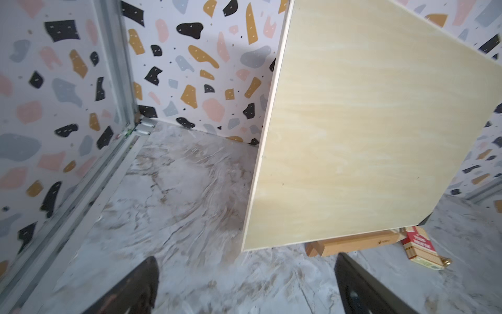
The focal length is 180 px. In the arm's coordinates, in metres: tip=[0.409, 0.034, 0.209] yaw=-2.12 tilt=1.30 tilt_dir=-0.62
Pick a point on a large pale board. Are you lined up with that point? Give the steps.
Large pale board: at (386, 97)
Where the gripper would land, going straight down: below the picture
Gap right in the picture ~ 0.162 m
Gap up in the picture ~ 0.176 m
Picture right, in the arm's axes = (cos(yaw), sin(yaw)) = (cos(-2.12), sin(-2.12)) = (-0.522, -0.853)
Picture up, in the arm's axes = (-sin(yaw), cos(yaw)) = (0.853, -0.522)
Move = gap right * picture right + gap up * picture up = 0.162 * (-0.522, -0.853) + 0.176 * (0.853, -0.522) = (0.066, -0.230) m
Goal = tip + move = (0.409, 0.034) + (0.066, -0.230) = (0.475, -0.196) m
Distance to move = sqrt(0.066**2 + (-0.230)**2) = 0.239 m
Lined up (within 0.02 m)? 0.239 >= 0.02, so no
